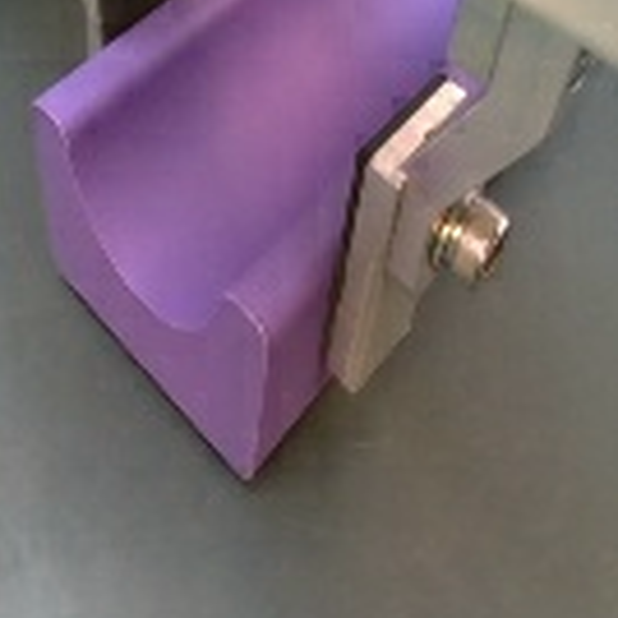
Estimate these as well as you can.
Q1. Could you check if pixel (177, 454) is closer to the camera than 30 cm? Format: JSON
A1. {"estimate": true}

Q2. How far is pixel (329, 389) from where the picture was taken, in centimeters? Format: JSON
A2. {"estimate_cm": 15.4}

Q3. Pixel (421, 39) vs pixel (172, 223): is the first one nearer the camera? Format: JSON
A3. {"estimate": false}

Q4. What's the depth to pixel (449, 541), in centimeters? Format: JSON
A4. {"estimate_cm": 14.2}

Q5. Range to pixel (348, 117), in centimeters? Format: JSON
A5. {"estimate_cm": 17.3}

